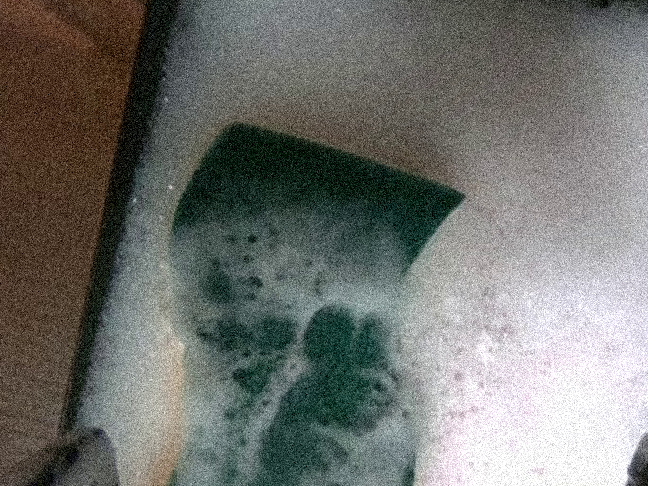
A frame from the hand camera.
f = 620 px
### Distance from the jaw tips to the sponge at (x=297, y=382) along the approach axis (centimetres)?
around 5.8 centimeters

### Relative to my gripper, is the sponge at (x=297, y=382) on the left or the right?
left

